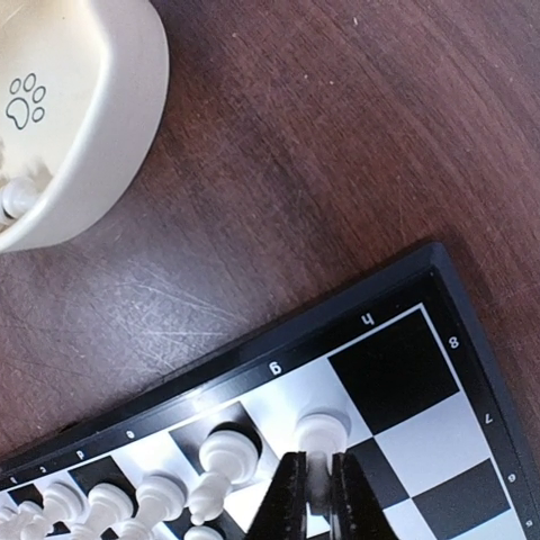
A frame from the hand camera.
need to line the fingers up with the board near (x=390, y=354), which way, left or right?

Right

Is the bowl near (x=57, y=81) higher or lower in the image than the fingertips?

Higher

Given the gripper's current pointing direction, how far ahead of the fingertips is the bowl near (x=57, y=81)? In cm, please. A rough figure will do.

About 7 centimetres

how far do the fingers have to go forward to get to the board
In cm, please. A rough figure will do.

About 3 centimetres

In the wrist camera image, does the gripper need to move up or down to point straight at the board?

Up

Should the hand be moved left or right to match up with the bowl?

Left

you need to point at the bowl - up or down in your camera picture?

Up

